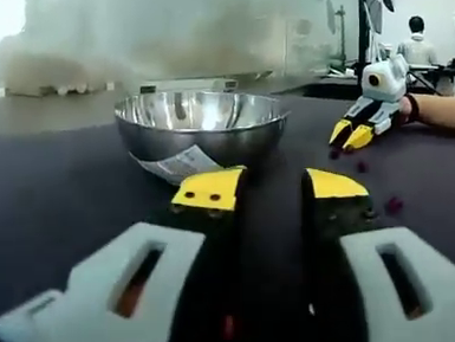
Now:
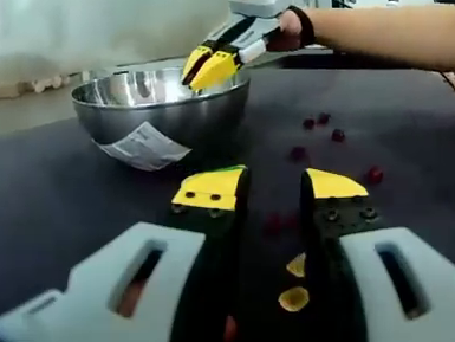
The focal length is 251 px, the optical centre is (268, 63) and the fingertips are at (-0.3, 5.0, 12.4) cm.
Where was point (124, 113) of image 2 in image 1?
[166, 134]
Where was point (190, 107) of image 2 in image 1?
[234, 135]
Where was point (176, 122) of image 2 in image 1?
[221, 148]
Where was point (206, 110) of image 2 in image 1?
[247, 139]
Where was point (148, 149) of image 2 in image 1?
[192, 169]
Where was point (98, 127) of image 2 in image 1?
[139, 143]
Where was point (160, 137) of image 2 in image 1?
[206, 160]
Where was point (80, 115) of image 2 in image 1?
[121, 130]
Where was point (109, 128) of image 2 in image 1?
[150, 146]
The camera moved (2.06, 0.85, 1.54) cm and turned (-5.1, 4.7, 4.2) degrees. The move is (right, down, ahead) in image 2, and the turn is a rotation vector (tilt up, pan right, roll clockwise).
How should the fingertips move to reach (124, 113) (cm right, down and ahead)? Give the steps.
In image 1: (166, 134)
Lens distortion: too large to triangulate
Estimated depth: about 15.8 cm
Right of the camera: about -10.5 cm
Down from the camera: about 3.6 cm
From the fingertips = (right, down, depth) - fingertips = (-10.5, 3.6, 15.8) - (-0.3, 5.0, 12.4) = (-10.2, -1.4, 3.4) cm
Between the fingers? no
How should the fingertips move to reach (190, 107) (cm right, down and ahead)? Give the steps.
In image 1: (234, 135)
Lens distortion: too large to triangulate
Estimated depth: about 17.9 cm
Right of the camera: about -5.8 cm
Down from the camera: about 3.3 cm
From the fingertips = (right, down, depth) - fingertips = (-5.8, 3.3, 17.9) - (-0.3, 5.0, 12.4) = (-5.5, -1.7, 5.5) cm
Between the fingers? no
